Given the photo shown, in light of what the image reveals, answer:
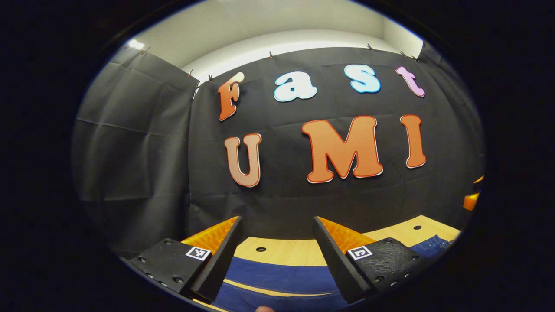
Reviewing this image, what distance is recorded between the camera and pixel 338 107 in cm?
58.9

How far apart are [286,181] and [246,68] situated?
0.93 meters

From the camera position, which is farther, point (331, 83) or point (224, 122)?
point (224, 122)

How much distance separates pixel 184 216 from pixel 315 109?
40.81 inches

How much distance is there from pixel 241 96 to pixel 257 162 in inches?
19.37

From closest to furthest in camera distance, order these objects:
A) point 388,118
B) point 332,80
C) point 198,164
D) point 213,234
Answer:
1. point 213,234
2. point 388,118
3. point 332,80
4. point 198,164

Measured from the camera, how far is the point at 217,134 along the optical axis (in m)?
0.81

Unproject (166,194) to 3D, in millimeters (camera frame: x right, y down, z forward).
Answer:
(-630, 224, 575)

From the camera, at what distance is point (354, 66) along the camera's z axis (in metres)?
0.53

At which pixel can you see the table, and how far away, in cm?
(282, 251), 57.4 cm

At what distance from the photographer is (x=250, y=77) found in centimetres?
76.6

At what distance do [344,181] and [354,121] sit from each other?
13.02 inches

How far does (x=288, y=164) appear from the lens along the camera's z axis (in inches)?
26.64

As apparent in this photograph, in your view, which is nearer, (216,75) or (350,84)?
(350,84)

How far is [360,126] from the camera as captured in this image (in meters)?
0.56

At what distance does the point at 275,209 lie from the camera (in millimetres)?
701

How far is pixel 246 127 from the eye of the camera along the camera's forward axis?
75.9 centimetres

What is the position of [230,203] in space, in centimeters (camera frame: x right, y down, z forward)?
(-29.1, 30.9, 77.6)
